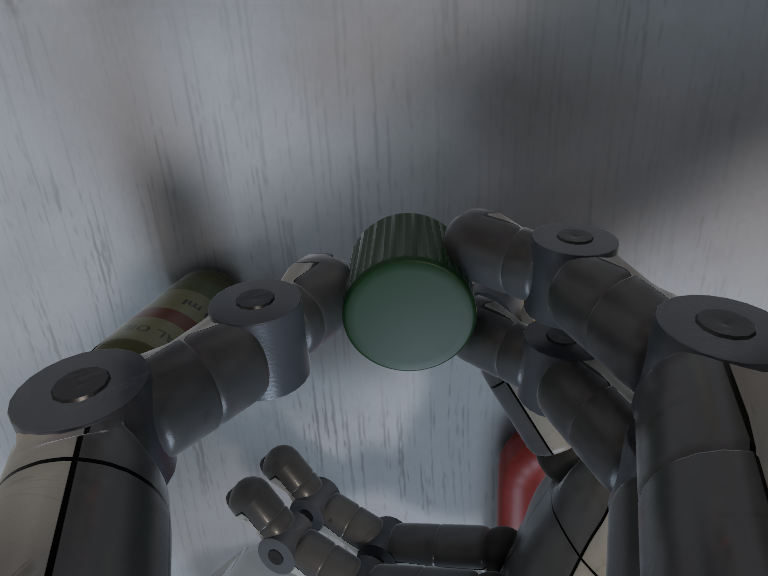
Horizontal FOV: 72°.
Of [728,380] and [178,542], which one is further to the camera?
[178,542]

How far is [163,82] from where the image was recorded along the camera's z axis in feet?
0.70

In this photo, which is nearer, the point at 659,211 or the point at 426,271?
the point at 426,271

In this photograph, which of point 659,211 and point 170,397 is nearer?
point 170,397

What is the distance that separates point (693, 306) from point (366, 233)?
7.5 cm

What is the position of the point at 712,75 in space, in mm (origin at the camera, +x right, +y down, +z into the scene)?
(122, -79, 196)

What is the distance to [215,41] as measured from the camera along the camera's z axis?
20.7cm

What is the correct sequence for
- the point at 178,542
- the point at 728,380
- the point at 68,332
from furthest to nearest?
1. the point at 178,542
2. the point at 68,332
3. the point at 728,380

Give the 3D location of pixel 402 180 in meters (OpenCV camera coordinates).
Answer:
(0.008, -0.045, 0.221)

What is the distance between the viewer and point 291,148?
8.65 inches

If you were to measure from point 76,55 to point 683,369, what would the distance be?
24.2 centimetres

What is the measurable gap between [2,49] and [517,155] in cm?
21.4

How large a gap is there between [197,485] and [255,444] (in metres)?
0.05

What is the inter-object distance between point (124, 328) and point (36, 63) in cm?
12.2

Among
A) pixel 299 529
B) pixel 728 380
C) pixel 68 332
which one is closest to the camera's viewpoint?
pixel 728 380

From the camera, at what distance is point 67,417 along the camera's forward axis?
0.08m

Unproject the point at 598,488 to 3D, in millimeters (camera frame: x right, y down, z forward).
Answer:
(58, 54, 143)

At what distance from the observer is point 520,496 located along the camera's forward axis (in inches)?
9.97

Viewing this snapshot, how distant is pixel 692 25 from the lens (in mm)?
190

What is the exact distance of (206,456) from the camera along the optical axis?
28.6 centimetres

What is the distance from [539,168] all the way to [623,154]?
0.106ft

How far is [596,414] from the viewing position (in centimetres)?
9.5

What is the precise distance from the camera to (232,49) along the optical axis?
207 millimetres
